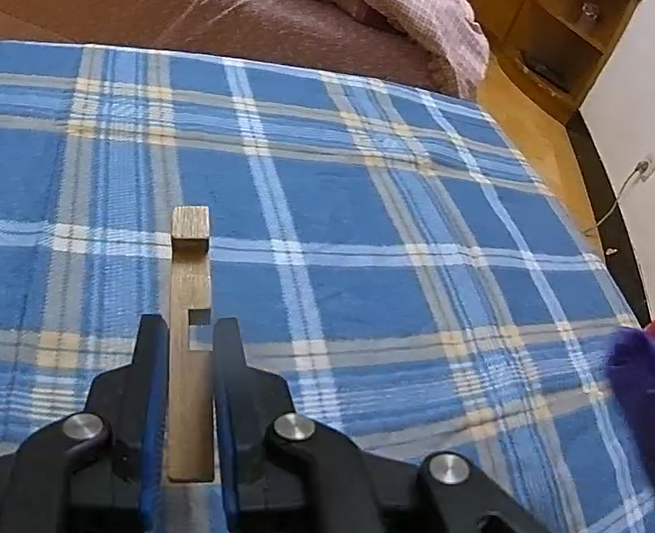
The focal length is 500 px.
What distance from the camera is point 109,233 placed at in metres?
0.174

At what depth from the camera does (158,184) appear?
0.200m

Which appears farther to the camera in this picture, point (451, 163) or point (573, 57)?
point (573, 57)

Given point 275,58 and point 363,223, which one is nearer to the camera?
point 363,223

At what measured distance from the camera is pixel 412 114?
13.16 inches

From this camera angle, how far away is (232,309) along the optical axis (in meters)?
0.175

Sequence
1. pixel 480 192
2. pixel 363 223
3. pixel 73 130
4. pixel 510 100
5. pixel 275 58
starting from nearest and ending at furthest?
pixel 73 130 < pixel 363 223 < pixel 480 192 < pixel 275 58 < pixel 510 100

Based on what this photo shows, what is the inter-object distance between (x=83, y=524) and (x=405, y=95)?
342 mm

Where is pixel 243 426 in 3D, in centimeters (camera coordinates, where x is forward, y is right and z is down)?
(8.2, -1.3, 2.8)

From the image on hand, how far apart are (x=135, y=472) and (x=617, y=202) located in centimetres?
193.2

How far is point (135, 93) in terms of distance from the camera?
233mm

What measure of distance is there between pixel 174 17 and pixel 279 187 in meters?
0.646

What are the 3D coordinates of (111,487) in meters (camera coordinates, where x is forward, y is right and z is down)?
(0.067, -0.031, 0.036)

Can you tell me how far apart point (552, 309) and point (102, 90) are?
0.266 m

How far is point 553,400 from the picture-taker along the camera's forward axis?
211 mm

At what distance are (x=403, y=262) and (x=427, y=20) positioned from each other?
58.1cm

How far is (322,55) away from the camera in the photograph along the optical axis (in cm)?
71.8

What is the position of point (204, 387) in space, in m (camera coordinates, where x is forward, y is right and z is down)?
(0.113, -0.028, 0.029)

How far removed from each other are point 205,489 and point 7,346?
0.075m

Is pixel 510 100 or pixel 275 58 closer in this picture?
pixel 275 58

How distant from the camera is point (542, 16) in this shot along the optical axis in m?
2.288

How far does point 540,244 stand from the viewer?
0.291 m

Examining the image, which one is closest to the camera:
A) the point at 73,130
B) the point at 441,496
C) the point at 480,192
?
the point at 441,496
